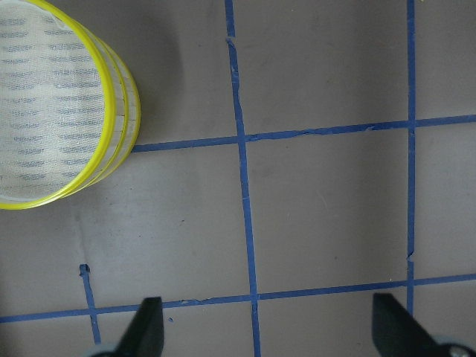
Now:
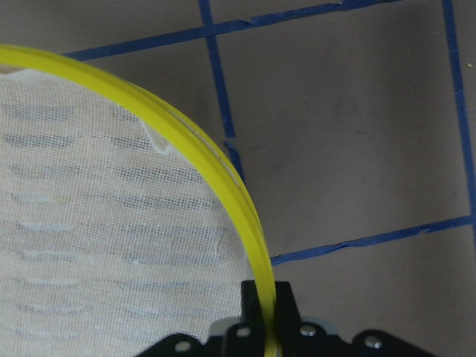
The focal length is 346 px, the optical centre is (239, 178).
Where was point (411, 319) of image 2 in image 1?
[353, 197]
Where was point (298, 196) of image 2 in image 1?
[277, 89]
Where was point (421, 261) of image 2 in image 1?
[365, 152]
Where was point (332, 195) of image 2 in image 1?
[303, 91]
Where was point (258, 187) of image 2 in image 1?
[248, 78]
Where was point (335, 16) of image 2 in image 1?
out of view
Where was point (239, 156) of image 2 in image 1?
[236, 51]
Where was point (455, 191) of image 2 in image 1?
[398, 100]
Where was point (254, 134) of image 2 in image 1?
[249, 35]
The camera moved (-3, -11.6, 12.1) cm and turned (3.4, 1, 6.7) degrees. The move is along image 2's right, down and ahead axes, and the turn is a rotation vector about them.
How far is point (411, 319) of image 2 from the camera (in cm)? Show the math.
Same point in image 1: (353, 197)
Lens distortion: small
Without the rotation = (353, 197) rotated by (-3.4, -1, -6.7) degrees = (349, 204)
Parallax in y = 204 - 319 = -115 px
Pixels from centre = 204 - 178 = 26 px
Depth = (focal length * move down - pixels from centre * move ahead) / parallax = (346 * (-11.6) - 26 * 12.1) / (-115) = (-4013.6 - 314.6) / (-115) = -4328.2 / (-115) = 37.6 cm
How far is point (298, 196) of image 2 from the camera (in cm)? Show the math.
Same point in image 1: (277, 89)
Lens distortion: small
Without the rotation = (277, 89) rotated by (-3.4, -1, -6.7) degrees = (261, 107)
Parallax in y = 107 - 196 = -89 px
Pixels from centre = 107 - 178 = -71 px
Depth = (focal length * move down - pixels from centre * move ahead) / parallax = (346 * (-11.6) - (-71) * 12.1) / (-89) = (-4013.6 - (-859.1)) / (-89) = -3154.5 / (-89) = 35.4 cm
